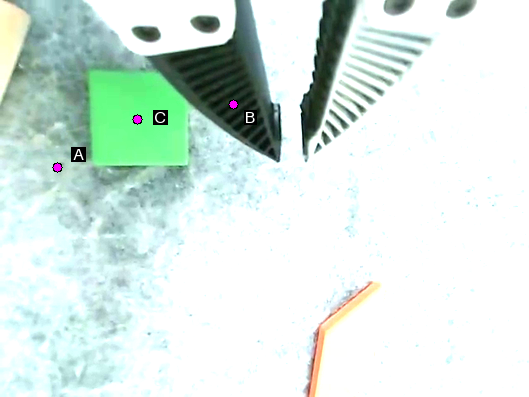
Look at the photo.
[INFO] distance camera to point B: 3.9 in
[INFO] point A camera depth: 5.7 in
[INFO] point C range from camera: 5.4 in
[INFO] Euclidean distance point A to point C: 1.5 in
